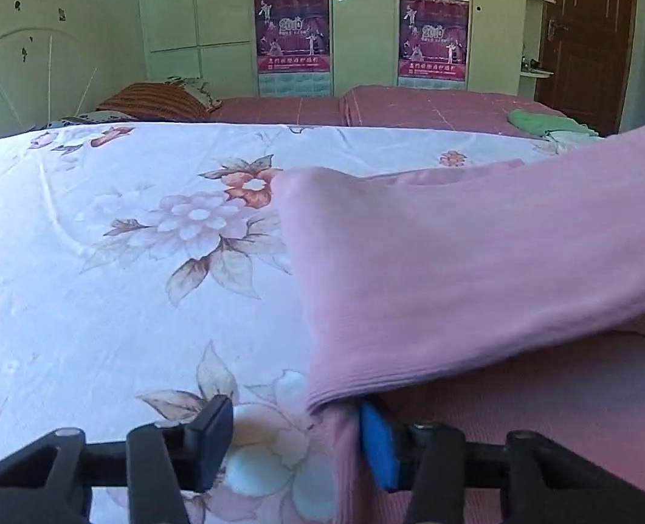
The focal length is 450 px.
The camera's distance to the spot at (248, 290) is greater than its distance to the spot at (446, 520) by sixteen centimetres.
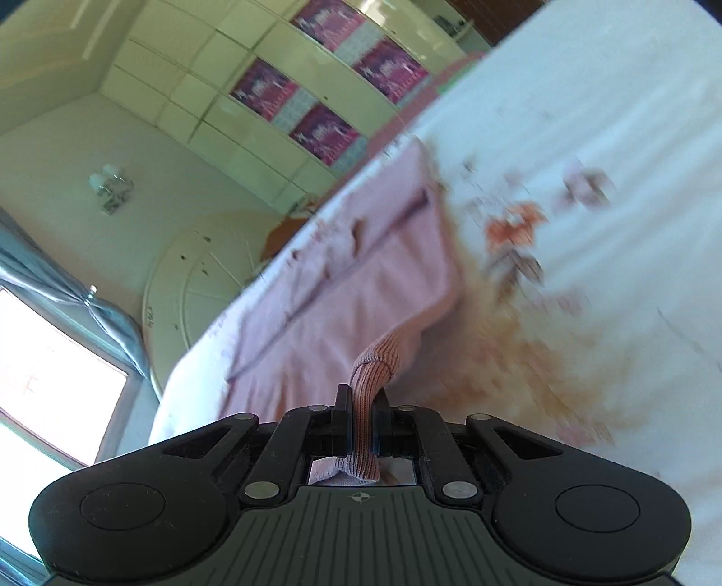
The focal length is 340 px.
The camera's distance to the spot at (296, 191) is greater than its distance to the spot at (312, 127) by thirty-five centimetres.
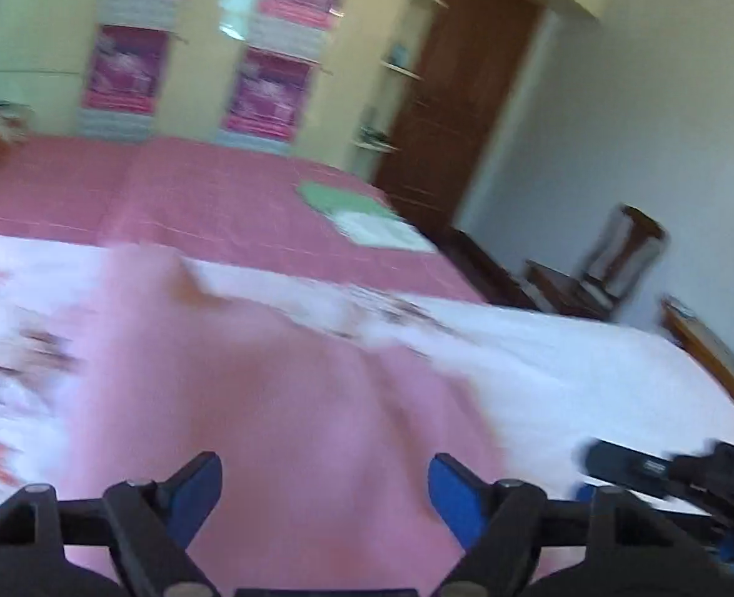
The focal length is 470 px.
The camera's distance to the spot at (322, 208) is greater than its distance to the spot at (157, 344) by one hundred twenty-one centimetres.
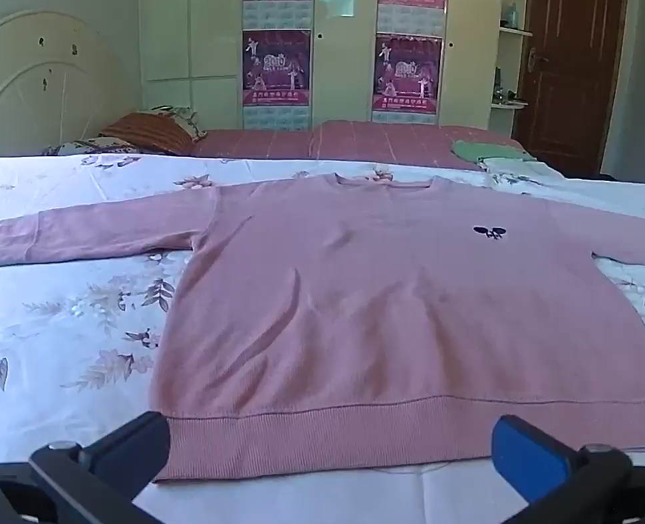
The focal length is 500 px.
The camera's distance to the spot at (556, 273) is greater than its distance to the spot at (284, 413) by nineteen centimetres.
